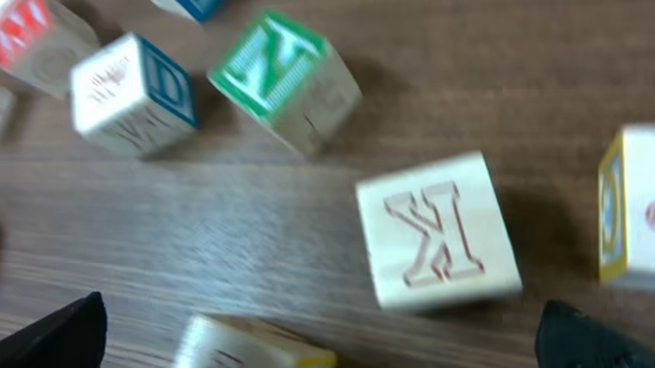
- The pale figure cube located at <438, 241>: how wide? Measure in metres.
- 0.029 m
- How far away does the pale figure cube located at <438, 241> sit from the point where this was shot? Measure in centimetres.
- 9.7 cm
